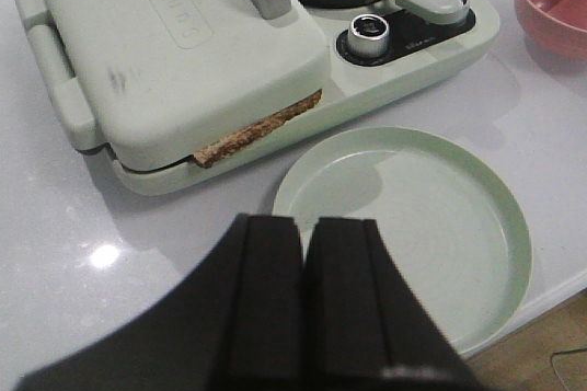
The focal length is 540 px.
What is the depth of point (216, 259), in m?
0.10
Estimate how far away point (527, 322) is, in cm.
36.8
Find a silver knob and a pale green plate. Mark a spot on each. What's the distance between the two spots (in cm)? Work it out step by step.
Silver knob: pixel (368, 32), depth ≈ 43.1 cm
Pale green plate: pixel (451, 223), depth ≈ 40.5 cm
Offset in the image plane ≈ 16.1 cm
Depth offset = 43.1 - 40.5 = 2.6 cm
Total distance = √(offset in the image plane² + depth offset²) = √(16.1² + 2.6²) = 16.3 cm
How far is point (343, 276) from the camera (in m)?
0.09
